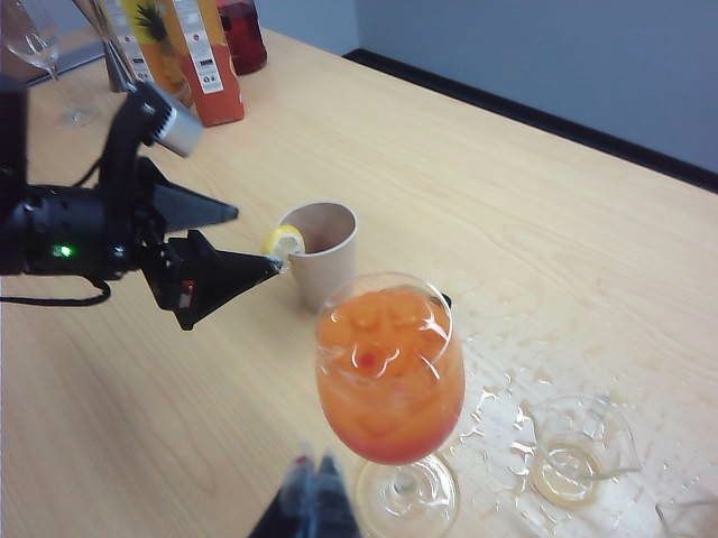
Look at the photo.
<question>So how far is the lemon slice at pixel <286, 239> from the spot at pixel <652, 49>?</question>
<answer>158.3 cm</answer>
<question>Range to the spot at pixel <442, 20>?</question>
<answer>207.1 cm</answer>
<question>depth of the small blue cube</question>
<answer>I can't answer that: there isn't a small blue cube in the photo.</answer>
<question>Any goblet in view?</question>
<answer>yes</answer>
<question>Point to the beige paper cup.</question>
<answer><325, 260></answer>
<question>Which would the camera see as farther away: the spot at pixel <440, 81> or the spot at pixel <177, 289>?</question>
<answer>the spot at pixel <440, 81></answer>
